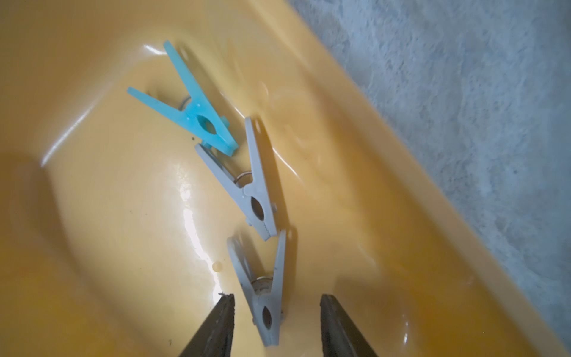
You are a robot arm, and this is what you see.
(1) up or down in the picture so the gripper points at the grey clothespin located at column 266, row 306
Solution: down
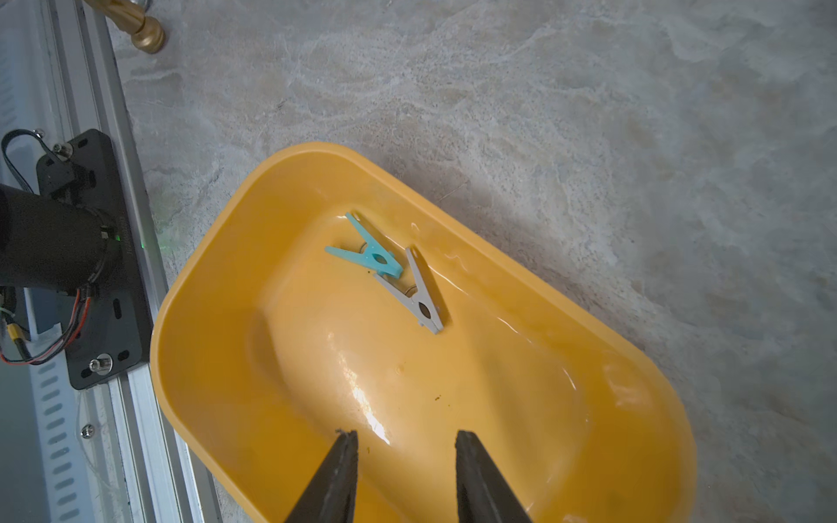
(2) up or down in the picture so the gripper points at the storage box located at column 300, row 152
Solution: up
